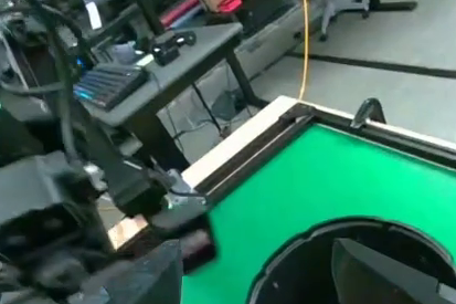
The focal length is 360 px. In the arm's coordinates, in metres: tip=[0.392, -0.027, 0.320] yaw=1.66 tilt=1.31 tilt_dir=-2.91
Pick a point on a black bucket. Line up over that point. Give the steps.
Black bucket: at (301, 296)
Going straight down, the gripper lands: below the image
Error right in the image ≈ -0.054 m
Error up in the image ≈ 0.163 m
Image right, in the arm's axes = (cos(yaw), sin(yaw)) = (cos(1.66), sin(1.66)) = (-0.089, 0.996)
Image up, in the arm's axes = (-sin(yaw), cos(yaw)) = (-0.996, -0.089)
Move = error right × image right + error up × image up = -0.054 × (-0.089, 0.996) + 0.163 × (-0.996, -0.089) = (-0.158, -0.068) m
Target = tip + move = (0.392, -0.027) + (-0.158, -0.068) = (0.234, -0.095) m
Length of the move = √((-0.158)² + (-0.068)²) = 0.172 m
Lined up before the move (within 0.02 m)? 0.172 ≥ 0.02, so no
